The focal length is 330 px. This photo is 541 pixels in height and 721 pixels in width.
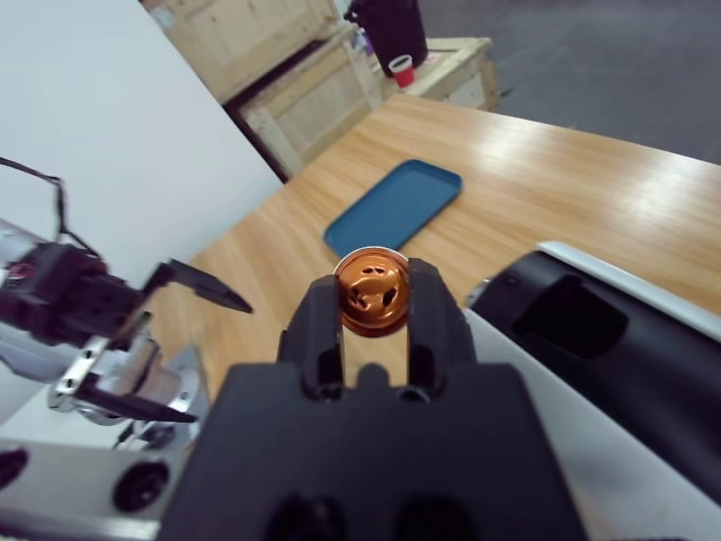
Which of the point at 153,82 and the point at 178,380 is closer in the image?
the point at 178,380

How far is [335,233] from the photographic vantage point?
2.038ft

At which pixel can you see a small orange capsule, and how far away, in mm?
(374, 292), 114 mm

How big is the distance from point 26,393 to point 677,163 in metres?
1.295

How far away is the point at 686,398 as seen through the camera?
0.362 feet

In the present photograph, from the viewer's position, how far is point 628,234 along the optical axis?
1.270 ft

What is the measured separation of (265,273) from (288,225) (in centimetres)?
12.2

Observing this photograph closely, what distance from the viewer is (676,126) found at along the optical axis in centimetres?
134.3

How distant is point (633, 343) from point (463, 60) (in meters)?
1.324

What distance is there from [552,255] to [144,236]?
84.7cm

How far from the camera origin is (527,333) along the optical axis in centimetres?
15.4

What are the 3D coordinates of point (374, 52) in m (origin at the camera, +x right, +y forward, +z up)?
(0.017, 1.304, 0.914)

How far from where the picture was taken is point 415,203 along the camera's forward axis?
0.581 metres

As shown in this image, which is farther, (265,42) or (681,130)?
(681,130)

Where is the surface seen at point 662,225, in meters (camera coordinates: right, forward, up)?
(0.333, 0.375, 0.068)

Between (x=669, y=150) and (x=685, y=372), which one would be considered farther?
(x=669, y=150)

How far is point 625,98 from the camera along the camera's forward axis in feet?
5.100

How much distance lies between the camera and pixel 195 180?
0.763 meters
